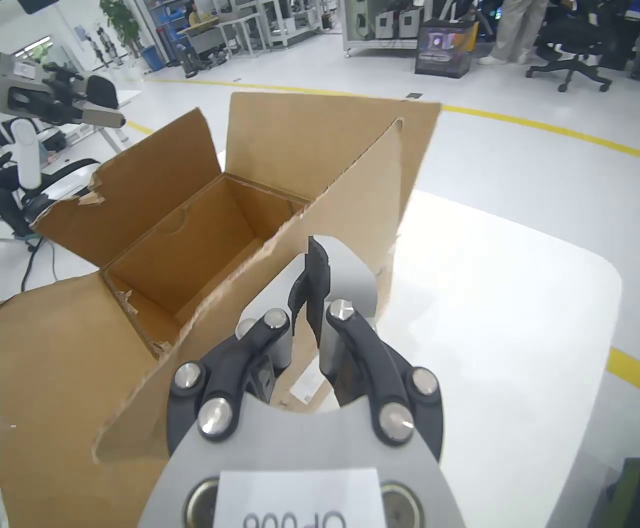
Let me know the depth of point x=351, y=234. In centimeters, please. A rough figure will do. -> 17 cm
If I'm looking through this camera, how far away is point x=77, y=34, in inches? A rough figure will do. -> 155 in
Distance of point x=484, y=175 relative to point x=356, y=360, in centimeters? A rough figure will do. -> 168 cm
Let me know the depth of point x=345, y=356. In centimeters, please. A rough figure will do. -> 8 cm
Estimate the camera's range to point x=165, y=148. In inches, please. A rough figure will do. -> 11 in
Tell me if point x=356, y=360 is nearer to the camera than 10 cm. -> Yes
